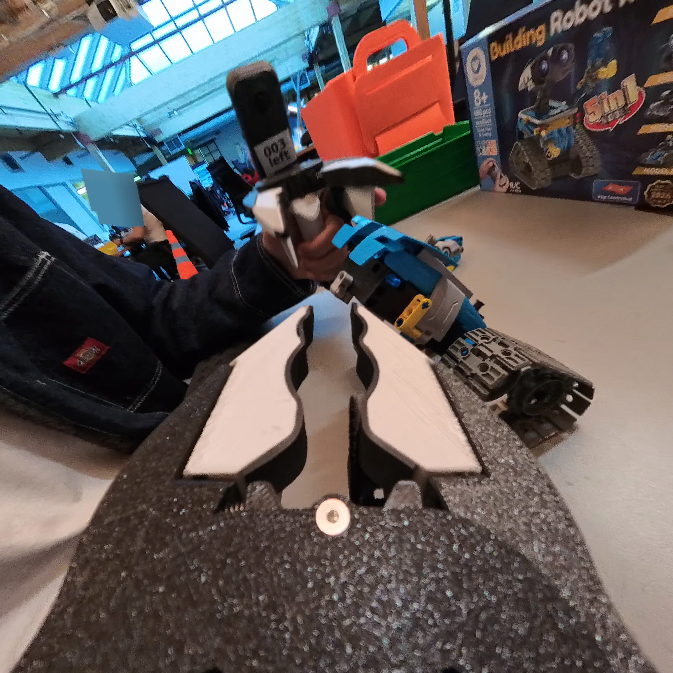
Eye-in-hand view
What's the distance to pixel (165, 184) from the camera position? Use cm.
131.1 cm.
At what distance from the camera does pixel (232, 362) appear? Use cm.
9.5 cm.
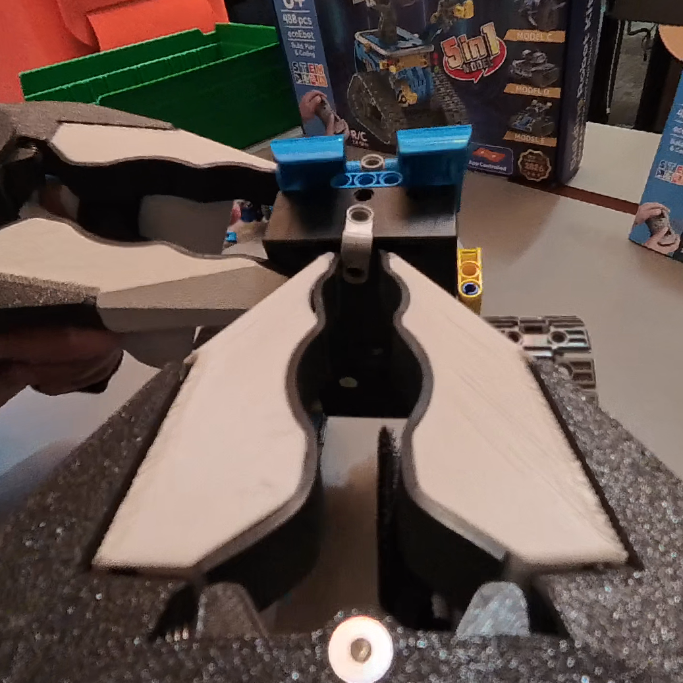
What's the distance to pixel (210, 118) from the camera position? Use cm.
58.0 cm.
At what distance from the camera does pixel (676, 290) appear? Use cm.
33.9 cm.
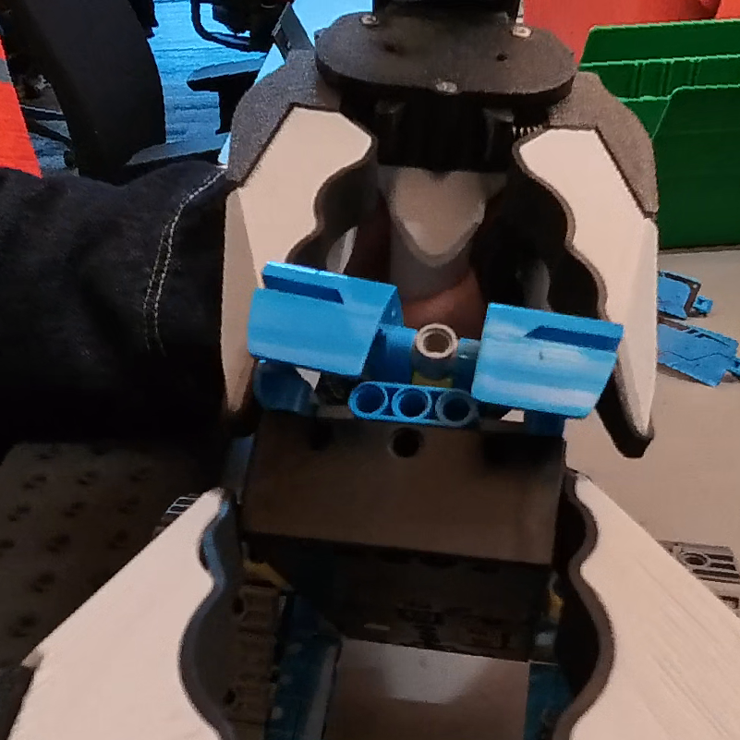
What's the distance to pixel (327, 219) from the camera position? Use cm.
19.3 cm.
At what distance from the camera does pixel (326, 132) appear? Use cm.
20.7 cm.
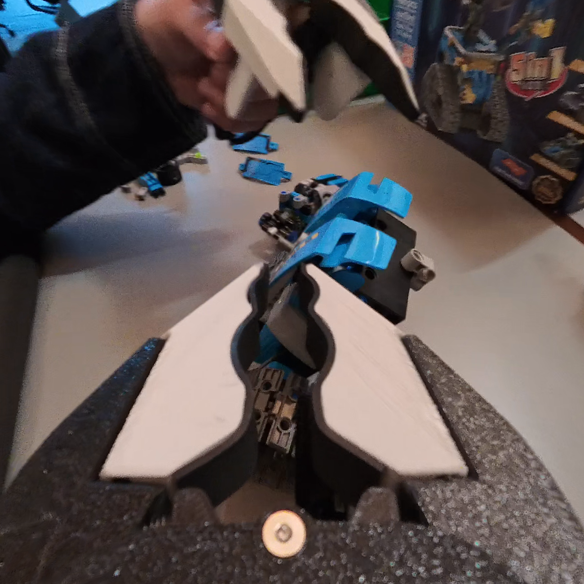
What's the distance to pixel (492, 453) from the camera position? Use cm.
6.6 cm.
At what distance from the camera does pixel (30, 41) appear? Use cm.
27.3 cm.
